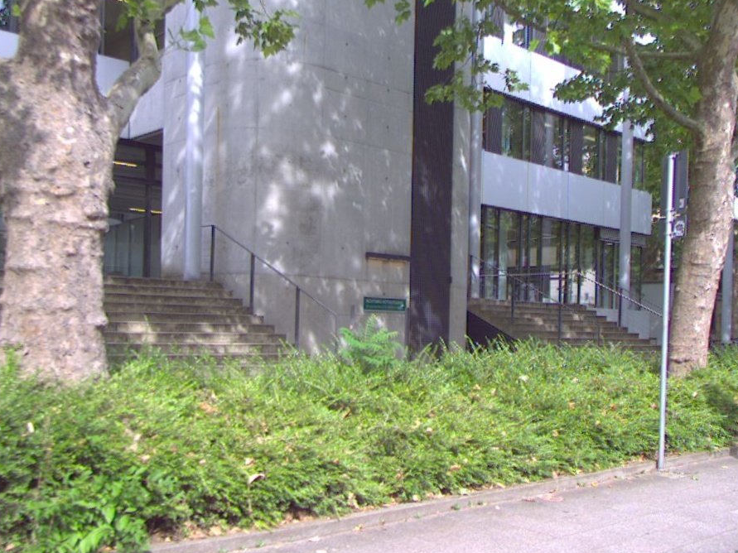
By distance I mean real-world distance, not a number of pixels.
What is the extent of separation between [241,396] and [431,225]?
41.4 ft

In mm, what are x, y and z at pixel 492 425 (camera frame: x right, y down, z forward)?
(1122, 1312, 7499)

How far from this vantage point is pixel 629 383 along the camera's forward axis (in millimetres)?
9853

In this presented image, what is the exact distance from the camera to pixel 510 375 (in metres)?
9.29

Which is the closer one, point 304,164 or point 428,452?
point 428,452

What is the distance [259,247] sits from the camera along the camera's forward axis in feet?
51.4

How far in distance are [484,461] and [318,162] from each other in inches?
398

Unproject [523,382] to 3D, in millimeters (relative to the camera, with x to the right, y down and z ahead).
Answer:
(1678, 1128, 9047)

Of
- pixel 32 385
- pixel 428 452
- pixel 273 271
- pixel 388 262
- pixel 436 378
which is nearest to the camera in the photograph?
pixel 32 385

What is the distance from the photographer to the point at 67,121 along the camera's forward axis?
5.02 m

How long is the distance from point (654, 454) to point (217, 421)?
17.8 ft

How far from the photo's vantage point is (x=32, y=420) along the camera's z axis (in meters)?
4.24

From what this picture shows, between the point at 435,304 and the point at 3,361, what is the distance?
1400cm

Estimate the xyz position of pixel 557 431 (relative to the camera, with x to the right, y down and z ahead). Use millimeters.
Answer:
(1883, 1492, 8228)

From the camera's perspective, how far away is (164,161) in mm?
17328

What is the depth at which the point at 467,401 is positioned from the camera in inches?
300

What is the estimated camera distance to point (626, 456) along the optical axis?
845 centimetres

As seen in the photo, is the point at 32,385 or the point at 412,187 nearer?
the point at 32,385

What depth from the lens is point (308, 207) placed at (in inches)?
629

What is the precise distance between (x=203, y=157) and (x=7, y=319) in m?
11.5

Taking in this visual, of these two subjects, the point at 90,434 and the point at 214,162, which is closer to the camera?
the point at 90,434

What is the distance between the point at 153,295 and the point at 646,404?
806cm

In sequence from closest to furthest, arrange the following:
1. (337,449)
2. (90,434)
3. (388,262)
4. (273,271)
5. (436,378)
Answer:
1. (90,434)
2. (337,449)
3. (436,378)
4. (273,271)
5. (388,262)
